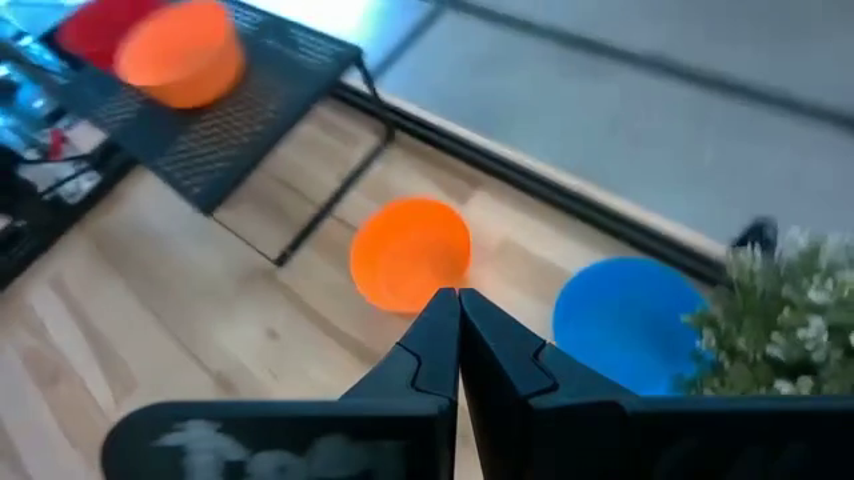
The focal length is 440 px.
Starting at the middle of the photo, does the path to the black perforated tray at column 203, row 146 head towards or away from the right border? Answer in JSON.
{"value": "away from"}
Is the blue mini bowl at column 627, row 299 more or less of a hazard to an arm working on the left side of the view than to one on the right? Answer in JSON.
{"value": "less"}
